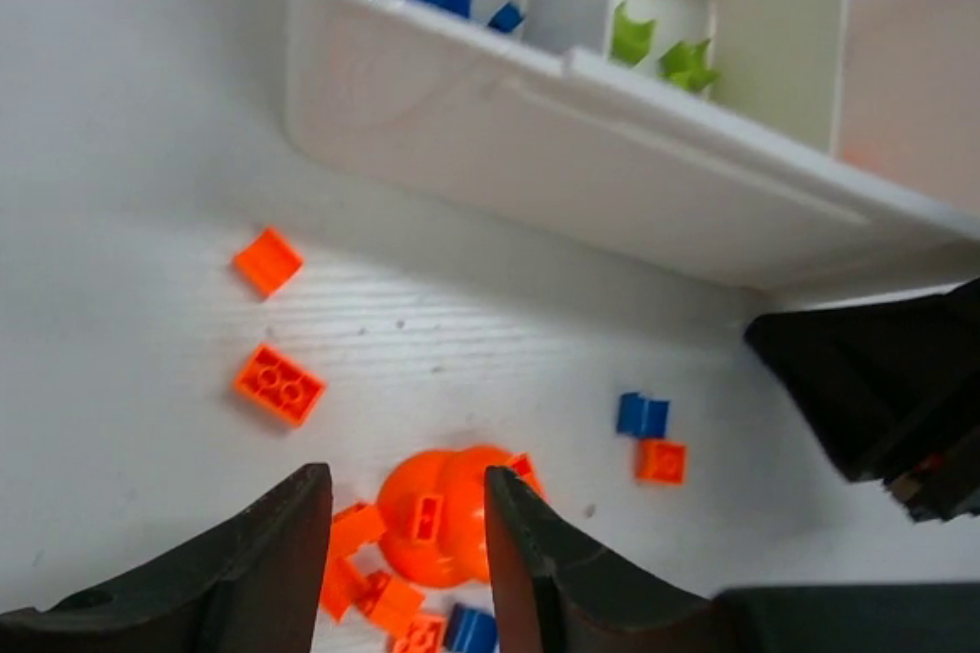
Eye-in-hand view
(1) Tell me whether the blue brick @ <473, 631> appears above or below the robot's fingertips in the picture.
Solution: below
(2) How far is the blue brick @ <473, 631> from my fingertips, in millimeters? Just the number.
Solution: 93
